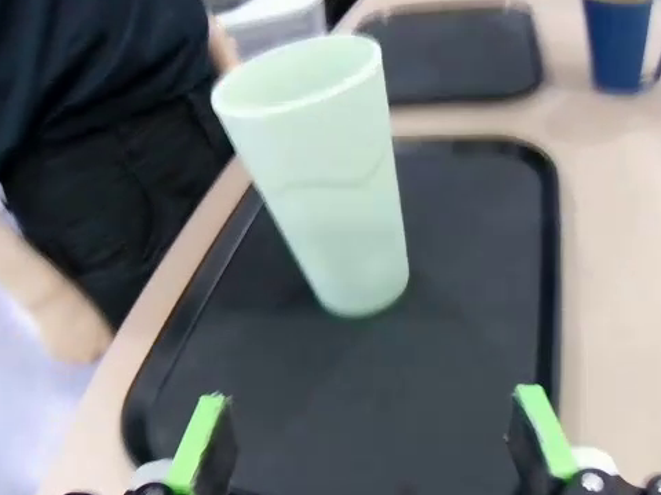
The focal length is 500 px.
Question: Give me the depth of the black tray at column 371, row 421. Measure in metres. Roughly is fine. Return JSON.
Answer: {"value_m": 0.27}

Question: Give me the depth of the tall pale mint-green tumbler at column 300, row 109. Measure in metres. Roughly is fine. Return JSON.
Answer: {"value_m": 0.21}

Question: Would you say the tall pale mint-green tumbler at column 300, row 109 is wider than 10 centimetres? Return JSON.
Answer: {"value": false}

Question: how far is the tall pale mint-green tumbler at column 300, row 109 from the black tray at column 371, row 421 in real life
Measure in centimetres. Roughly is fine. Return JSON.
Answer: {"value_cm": 17}

